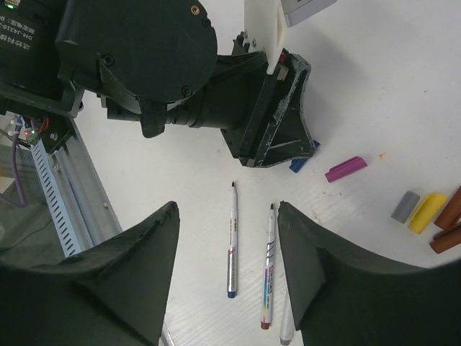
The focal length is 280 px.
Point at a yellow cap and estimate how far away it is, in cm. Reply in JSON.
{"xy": [433, 203], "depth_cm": 25.4}
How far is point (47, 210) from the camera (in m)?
0.508
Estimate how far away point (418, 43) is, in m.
0.290
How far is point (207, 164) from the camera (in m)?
0.371
